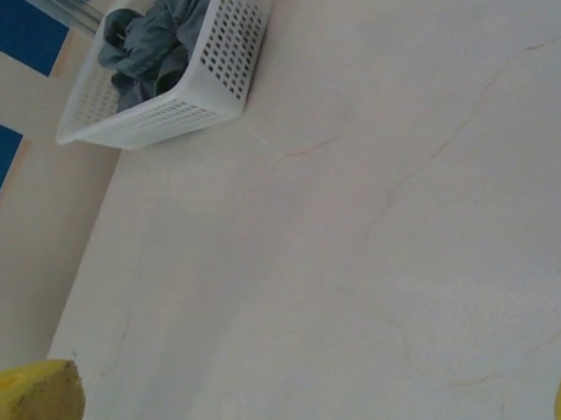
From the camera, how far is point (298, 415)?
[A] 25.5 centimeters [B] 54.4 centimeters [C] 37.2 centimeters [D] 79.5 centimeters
[C] 37.2 centimeters
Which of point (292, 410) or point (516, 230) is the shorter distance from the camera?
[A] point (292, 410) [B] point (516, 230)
[B] point (516, 230)
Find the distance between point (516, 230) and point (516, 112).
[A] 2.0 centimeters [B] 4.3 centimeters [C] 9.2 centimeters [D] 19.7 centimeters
[C] 9.2 centimeters
